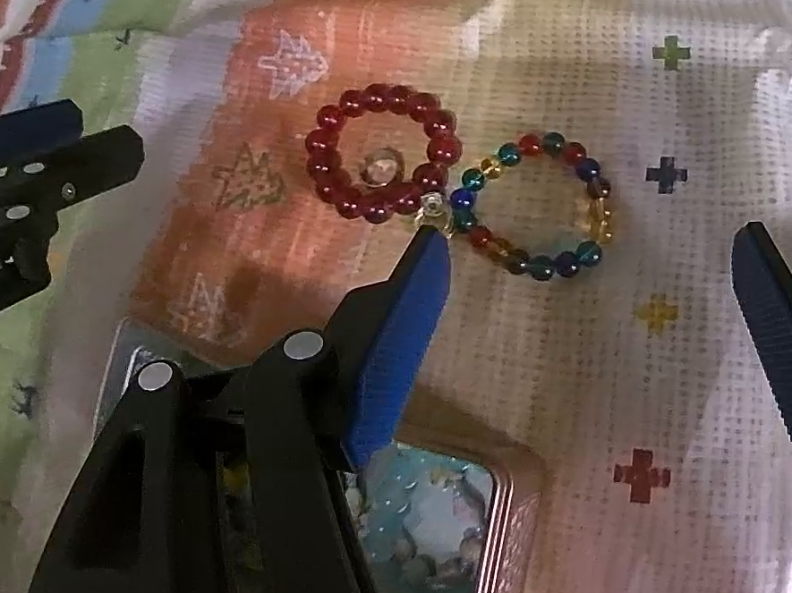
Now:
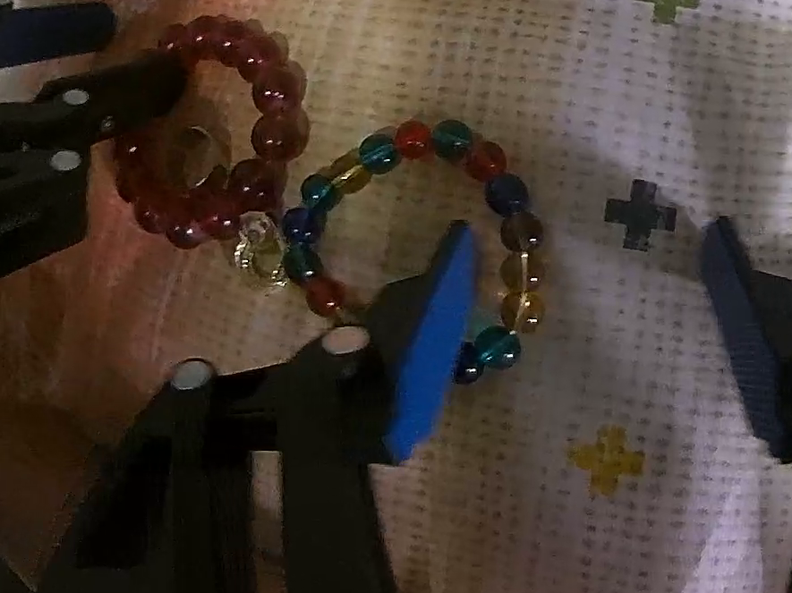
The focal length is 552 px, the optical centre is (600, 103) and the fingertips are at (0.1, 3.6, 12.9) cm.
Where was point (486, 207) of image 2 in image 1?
[576, 178]
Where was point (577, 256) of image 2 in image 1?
[632, 199]
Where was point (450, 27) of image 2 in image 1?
[546, 83]
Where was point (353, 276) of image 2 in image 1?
[496, 225]
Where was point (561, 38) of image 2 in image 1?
[613, 83]
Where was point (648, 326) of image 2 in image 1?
[675, 233]
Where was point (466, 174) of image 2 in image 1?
[563, 162]
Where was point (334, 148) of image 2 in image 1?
[480, 155]
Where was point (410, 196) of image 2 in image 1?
[529, 177]
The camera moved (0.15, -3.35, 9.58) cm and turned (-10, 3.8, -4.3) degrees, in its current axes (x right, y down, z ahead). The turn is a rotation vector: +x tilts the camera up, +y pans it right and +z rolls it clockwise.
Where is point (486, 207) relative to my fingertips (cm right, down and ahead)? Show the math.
Same point in image 1: (576, 178)
Lens distortion: small
Corrected for the turn = (576, 178) rotated by (10, -3.8, 4.3) degrees = (538, 78)
Parallax in y = 78 - 207 = -129 px
Pixels from centre = 78 - 103 = -25 px
Depth = (focal length × move down - pixels from centre × move ahead) / parallax = (552 × (-3.35) - (-25) × 9.58) / (-129) = (-1849.2 - (-239.5)) / (-129) = -1609.7 / (-129) = 12.5 cm
Right of the camera = (x - centre x) × depth / focal length = (486 - 600) × 12.5 / 552 = -2.6 cm
Down from the camera = (y - centre y) × depth / focal length = (207 - 103) × 12.5 / 552 = 2.4 cm
From the fingertips = (right, down, depth) - fingertips = (-2.6, 2.4, 12.5) - (0.1, 3.6, 12.9) = (-2.7, -1.2, -0.4) cm
Between the fingers? maybe
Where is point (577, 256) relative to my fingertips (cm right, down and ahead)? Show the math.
Same point in image 1: (632, 199)
Lens distortion: small
Corrected for the turn = (632, 199) rotated by (10, -3.8, 4.3) degrees = (592, 102)
Parallax in y = 102 - 256 = -154 px
Pixels from centre = 102 - 103 = -1 px
Depth = (focal length × move down - pixels from centre × move ahead) / parallax = (552 × (-3.35) - (-1) × 9.58) / (-154) = (-1849.2 - (-9.58)) / (-154) = -1839.62 / (-154) = 11.9 cm
Right of the camera = (x - centre x) × depth / focal length = (577 - 600) × 11.9 / 552 = -0.5 cm
Down from the camera = (y - centre y) × depth / focal length = (256 - 103) × 11.9 / 552 = 3.3 cm
From the fingertips = (right, down, depth) - fingertips = (-0.5, 3.3, 11.9) - (0.1, 3.6, 12.9) = (-0.6, -0.3, -1.0) cm
Between the fingers? yes
